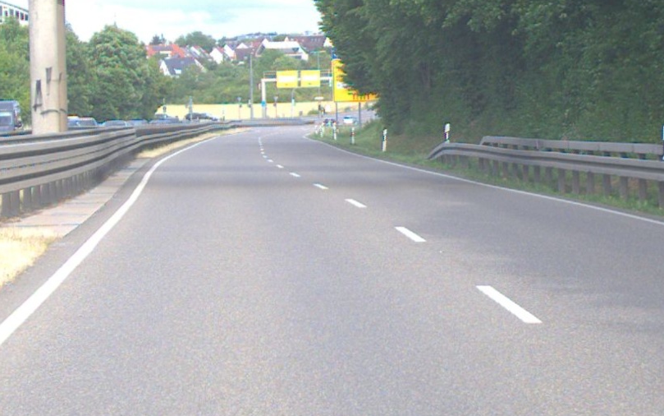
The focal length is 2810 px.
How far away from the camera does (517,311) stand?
20.8 m

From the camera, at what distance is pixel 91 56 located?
6074 centimetres

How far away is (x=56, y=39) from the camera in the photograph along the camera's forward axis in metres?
57.9

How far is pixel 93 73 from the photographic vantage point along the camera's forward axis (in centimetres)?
6076

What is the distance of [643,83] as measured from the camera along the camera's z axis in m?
77.1

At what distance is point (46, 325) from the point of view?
19.7 meters

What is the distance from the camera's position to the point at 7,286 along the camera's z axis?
2306 centimetres
